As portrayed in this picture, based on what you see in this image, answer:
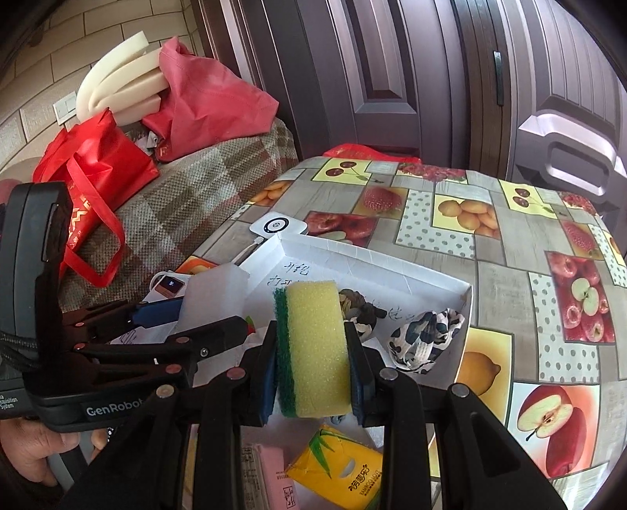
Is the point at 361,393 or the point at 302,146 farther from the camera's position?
the point at 302,146

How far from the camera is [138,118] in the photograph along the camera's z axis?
0.403m

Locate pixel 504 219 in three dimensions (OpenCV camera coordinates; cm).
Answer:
(32.8, -7.7, 30.6)

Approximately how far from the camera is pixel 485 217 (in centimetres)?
32.0

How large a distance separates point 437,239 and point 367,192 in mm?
171

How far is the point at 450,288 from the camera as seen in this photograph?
21.3 cm

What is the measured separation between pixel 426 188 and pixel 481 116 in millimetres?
294

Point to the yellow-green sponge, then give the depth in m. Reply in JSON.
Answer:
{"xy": [314, 353], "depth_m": 0.082}

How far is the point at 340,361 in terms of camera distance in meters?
0.080

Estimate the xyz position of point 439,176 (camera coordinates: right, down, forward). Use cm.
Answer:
(26.6, -18.4, 42.6)

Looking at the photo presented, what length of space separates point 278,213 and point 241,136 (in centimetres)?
25.9

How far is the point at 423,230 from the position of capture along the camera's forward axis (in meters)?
0.327

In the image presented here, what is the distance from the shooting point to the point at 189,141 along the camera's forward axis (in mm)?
457

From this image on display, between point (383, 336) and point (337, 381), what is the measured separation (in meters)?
0.160

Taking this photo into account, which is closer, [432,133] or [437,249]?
[437,249]

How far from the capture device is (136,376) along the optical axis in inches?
2.86

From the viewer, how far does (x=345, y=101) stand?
2.206 ft
